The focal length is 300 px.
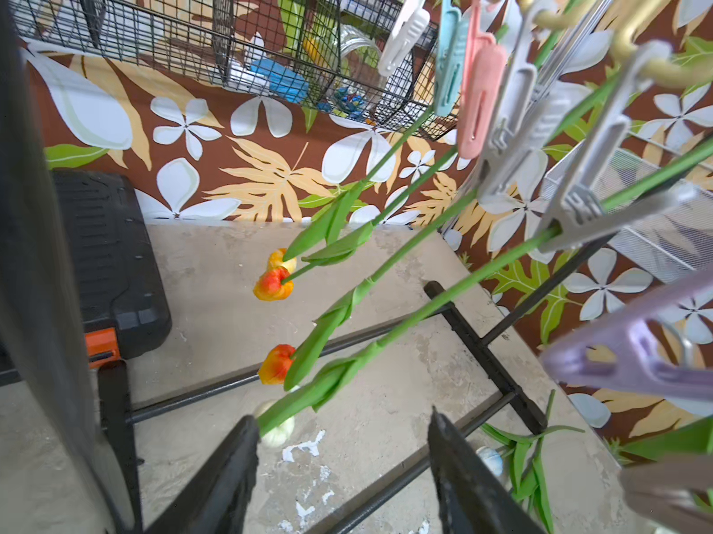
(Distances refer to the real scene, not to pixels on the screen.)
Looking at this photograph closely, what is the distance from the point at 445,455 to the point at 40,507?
14.95 inches

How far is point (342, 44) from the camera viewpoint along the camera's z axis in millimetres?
366

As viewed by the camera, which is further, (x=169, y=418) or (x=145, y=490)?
(x=169, y=418)

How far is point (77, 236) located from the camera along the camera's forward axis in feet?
1.149

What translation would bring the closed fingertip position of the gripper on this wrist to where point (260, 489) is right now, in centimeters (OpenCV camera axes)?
(-10.3, 17.9, 23.3)

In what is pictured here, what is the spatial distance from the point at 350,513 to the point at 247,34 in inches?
23.03

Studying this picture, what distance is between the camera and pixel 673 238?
541 millimetres

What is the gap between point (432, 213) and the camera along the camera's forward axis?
90.4 centimetres

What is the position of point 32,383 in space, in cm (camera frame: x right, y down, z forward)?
(-8.9, 3.0, 8.0)

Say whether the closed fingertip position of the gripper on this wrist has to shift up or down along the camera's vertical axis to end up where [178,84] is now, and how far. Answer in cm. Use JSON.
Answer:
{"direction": "up", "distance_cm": 29.2}

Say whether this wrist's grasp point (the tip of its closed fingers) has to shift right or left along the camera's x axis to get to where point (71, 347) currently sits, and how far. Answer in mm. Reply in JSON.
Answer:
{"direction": "left", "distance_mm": 75}

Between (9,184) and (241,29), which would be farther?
(241,29)

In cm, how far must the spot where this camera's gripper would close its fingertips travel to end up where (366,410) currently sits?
37.2

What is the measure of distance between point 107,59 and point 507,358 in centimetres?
80.6

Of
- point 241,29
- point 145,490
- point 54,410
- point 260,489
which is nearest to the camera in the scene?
point 54,410

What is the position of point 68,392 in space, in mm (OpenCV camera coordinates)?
(-86, 35, 87)

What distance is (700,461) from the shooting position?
85mm

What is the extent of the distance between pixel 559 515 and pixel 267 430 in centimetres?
52.2

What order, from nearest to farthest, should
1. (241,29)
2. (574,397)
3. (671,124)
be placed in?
(241,29) < (671,124) < (574,397)

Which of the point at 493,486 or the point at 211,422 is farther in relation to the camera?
the point at 211,422

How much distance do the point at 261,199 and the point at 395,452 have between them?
1.593 feet

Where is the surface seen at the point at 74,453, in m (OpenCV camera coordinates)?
(-0.106, 0.066, 0.110)

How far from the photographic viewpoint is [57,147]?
0.405 metres

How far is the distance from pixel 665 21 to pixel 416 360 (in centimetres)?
71.0

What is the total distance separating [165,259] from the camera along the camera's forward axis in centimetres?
46.8

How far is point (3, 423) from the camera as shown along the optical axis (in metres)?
0.279

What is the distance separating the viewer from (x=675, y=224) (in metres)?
0.538
